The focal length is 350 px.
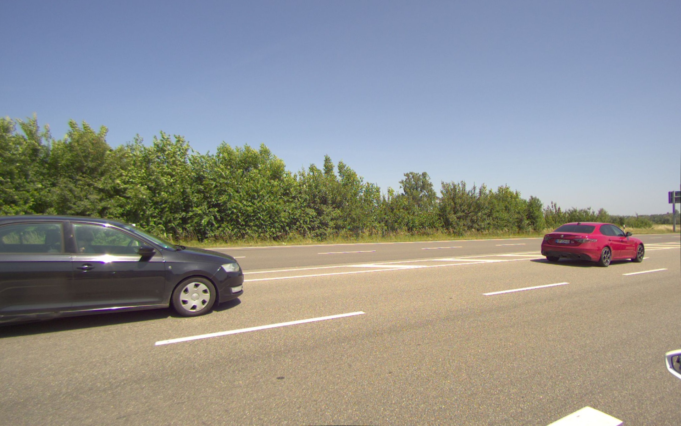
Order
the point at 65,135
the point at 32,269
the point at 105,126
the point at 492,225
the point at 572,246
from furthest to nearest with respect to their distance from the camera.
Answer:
1. the point at 492,225
2. the point at 105,126
3. the point at 65,135
4. the point at 572,246
5. the point at 32,269

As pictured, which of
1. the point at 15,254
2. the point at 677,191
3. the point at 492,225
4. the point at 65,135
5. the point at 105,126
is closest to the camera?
the point at 15,254

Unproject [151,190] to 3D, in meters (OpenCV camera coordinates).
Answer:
(-10.40, -1.31, 18.98)

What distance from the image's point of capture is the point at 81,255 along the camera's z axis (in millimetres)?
4538

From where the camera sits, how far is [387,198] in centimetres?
2938

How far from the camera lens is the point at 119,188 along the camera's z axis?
18.3 m

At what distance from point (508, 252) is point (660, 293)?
7.65 metres

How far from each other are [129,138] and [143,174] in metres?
3.13

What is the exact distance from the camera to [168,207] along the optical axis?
60.0 ft

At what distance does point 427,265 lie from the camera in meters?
10.8

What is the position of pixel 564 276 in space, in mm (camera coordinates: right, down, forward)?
(5684, 1499, 8983)

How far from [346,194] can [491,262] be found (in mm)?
13959

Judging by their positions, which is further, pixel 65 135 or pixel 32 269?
pixel 65 135

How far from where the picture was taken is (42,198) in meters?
16.2

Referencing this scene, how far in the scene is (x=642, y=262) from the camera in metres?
12.2

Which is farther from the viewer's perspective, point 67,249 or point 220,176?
point 220,176

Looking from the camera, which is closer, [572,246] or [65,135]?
[572,246]

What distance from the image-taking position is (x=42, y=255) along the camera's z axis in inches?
168

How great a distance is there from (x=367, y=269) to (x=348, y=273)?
754mm

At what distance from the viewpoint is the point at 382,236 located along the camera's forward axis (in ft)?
79.3

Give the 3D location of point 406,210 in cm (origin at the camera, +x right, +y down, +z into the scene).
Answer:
(514, -40, 2833)

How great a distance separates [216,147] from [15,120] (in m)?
9.09

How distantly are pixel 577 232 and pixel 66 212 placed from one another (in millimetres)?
21210
